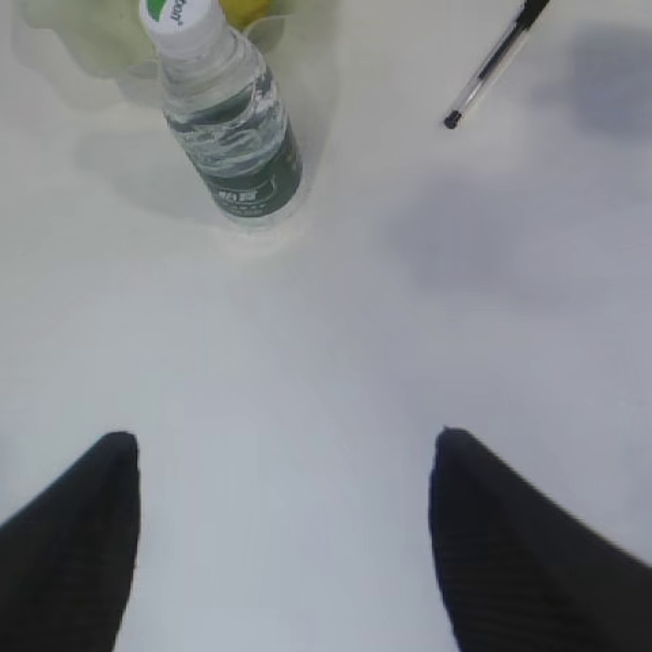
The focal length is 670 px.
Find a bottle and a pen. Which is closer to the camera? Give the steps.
Bottle: at (226, 114), depth ≈ 31.0 cm
Pen: at (510, 44), depth ≈ 43.3 cm
Depths: 31.0 < 43.3
Closer to the camera: bottle
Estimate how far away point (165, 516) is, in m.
0.390
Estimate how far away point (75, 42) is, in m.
0.446
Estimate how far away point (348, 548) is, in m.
0.367
